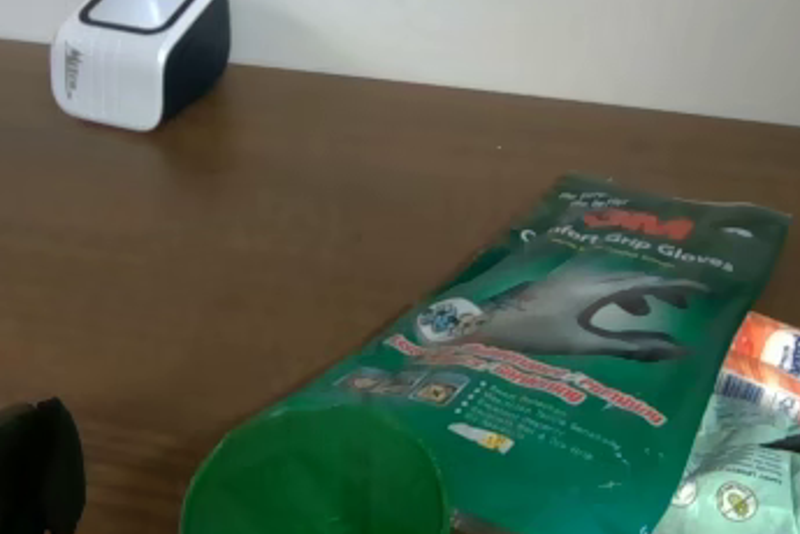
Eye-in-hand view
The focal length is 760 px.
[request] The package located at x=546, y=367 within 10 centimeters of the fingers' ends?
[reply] No.
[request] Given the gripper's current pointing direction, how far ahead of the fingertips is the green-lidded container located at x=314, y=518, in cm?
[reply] 6.1 centimeters.
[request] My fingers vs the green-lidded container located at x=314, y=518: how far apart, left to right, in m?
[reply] Left by 0.029 meters.
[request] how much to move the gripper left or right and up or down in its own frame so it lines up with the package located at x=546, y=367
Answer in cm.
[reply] Right by 4.3 centimeters / down by 11.1 centimeters.
